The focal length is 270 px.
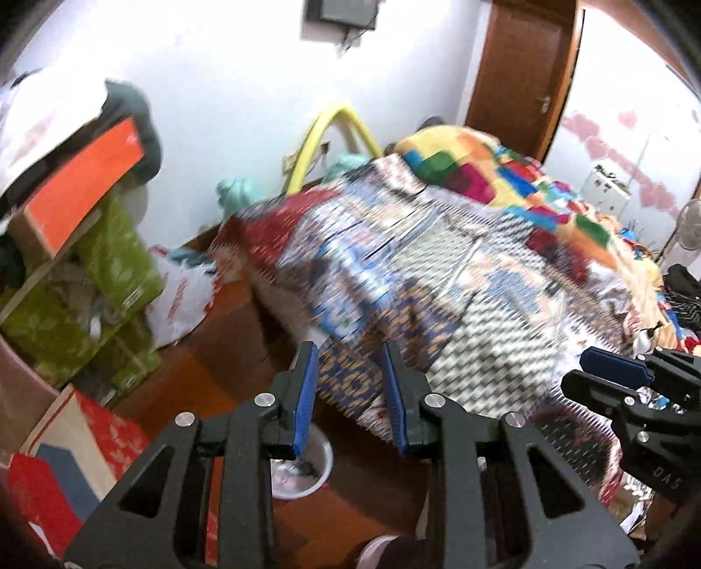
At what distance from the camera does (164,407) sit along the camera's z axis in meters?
0.62

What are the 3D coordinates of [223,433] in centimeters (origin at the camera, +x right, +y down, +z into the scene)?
(-4.0, 4.7, 6.8)

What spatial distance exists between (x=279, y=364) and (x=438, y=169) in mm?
789

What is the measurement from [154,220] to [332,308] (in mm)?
881

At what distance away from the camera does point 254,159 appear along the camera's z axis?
1034mm

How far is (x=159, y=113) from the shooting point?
589mm

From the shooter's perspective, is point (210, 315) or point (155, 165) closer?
point (155, 165)

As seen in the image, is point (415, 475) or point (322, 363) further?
point (415, 475)

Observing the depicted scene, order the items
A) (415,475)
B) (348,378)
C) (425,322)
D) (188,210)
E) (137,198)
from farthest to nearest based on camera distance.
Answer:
(188,210), (137,198), (415,475), (348,378), (425,322)

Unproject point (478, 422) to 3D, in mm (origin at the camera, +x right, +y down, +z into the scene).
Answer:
(41, 45, 71)

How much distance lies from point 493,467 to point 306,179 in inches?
57.02

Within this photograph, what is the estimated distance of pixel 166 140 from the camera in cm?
67.6

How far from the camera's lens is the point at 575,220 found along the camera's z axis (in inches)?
21.68

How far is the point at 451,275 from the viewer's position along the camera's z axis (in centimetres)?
45.7

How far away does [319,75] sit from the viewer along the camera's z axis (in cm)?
97.9

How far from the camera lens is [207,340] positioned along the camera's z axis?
803 millimetres

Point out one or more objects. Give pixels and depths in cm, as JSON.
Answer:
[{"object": "bed", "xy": [460, 280], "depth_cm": 45.2}, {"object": "wooden floor", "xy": [237, 350], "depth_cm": 79.9}, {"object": "white plastic bag", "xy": [182, 298], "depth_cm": 74.3}]

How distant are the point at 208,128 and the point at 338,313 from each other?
88.8cm
